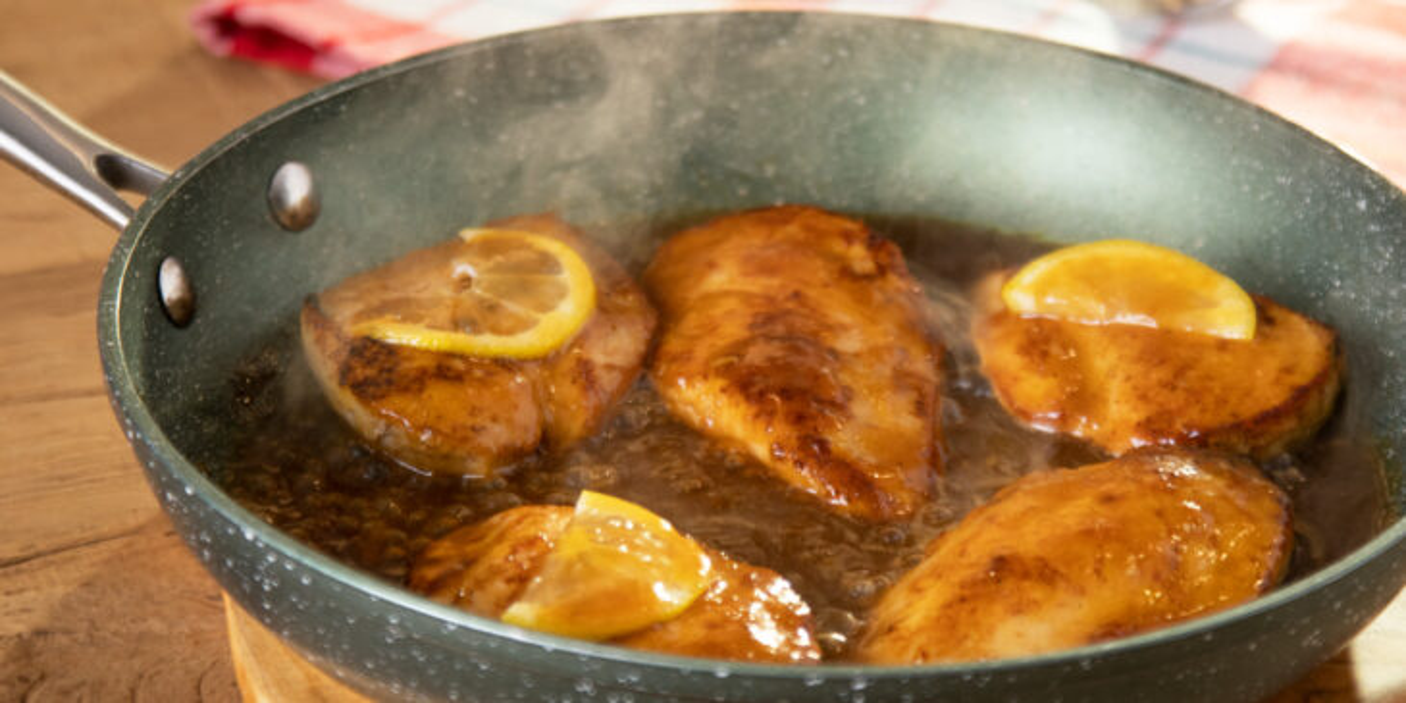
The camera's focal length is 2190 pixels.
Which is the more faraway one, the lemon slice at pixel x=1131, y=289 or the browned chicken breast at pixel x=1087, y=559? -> I think the lemon slice.
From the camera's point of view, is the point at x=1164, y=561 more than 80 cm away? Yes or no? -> No.
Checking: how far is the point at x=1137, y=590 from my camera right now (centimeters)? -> About 47.7 cm from the camera.
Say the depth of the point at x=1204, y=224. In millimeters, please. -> It's roughly 623 mm from the lens.
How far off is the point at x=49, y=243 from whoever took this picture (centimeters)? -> Approximately 66.4 cm.
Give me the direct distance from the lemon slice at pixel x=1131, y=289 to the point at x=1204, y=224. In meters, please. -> roughly 0.058 m
